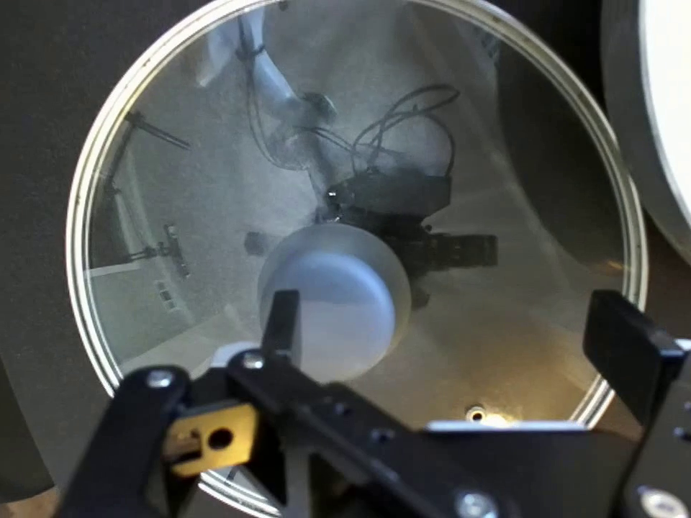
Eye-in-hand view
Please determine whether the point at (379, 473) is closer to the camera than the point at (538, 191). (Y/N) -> Y
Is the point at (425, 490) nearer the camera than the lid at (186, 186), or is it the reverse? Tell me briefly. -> That's the point at (425, 490).
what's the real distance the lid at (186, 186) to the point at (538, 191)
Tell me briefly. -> About 15.9 cm, straight-line.
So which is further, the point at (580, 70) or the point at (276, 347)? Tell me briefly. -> That would be the point at (580, 70).
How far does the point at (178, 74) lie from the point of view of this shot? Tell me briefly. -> It's roughly 23.2 cm from the lens.
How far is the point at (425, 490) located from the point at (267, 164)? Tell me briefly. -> Just about 19.2 cm.
